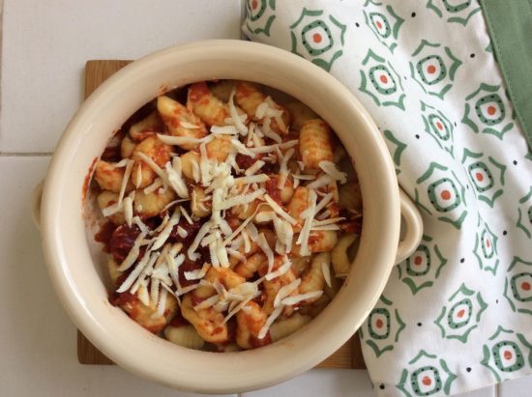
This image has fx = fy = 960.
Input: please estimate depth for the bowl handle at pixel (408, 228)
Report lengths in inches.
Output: About 19.3in.
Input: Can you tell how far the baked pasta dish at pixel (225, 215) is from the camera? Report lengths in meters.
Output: About 0.489m.
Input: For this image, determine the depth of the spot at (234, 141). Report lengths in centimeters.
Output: About 48.9cm.
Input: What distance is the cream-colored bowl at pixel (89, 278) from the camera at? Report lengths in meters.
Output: About 0.484m.
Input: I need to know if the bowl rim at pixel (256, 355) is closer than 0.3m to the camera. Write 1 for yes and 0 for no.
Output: 0
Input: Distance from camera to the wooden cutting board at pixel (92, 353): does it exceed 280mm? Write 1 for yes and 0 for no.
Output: 1
